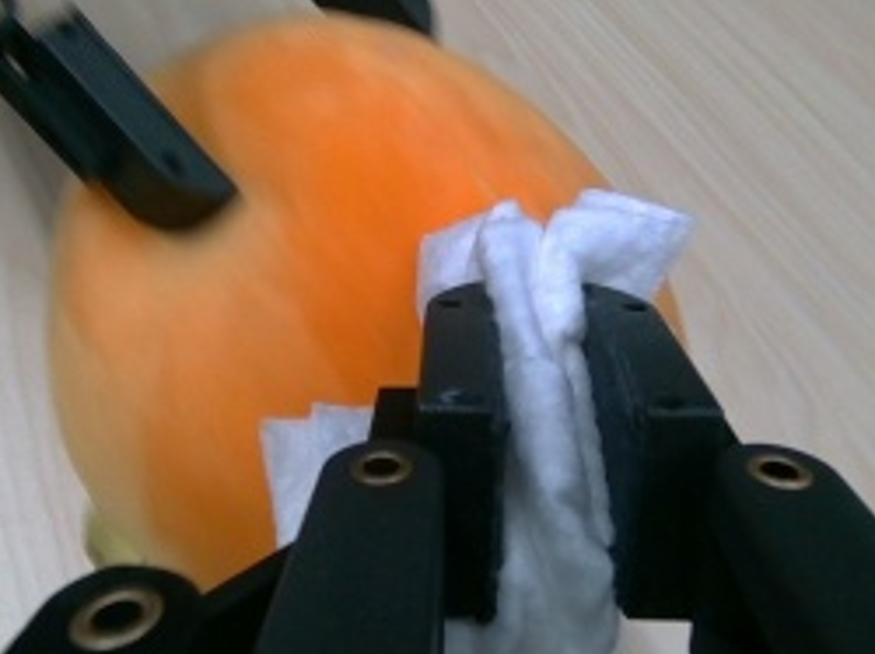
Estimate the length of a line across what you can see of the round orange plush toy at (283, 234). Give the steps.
Physical size ≈ 9.1 cm
Endpoints: (77, 463), (448, 53)
Size in the image = √((448 − 77)² + (463 − 53)²) = 553 px
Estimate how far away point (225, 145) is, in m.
0.12
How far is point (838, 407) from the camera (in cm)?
23.4
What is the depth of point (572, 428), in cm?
8.5
